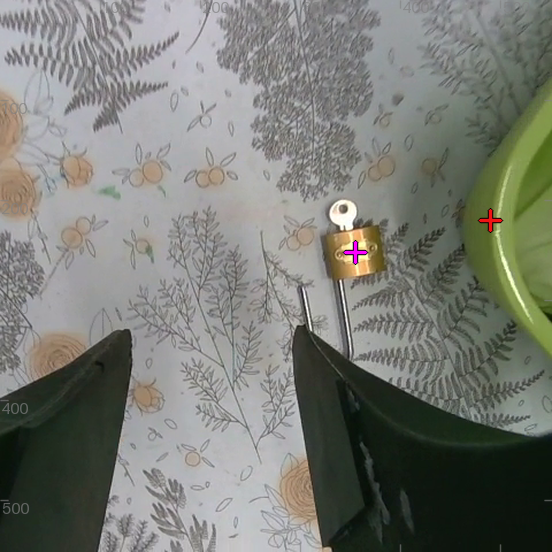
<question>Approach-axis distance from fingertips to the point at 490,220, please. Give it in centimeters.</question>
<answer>5.5 centimeters</answer>
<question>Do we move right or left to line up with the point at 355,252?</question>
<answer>right</answer>
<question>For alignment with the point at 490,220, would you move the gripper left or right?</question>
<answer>right</answer>
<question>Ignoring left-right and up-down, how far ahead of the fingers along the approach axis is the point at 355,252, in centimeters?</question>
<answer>8.9 centimeters</answer>
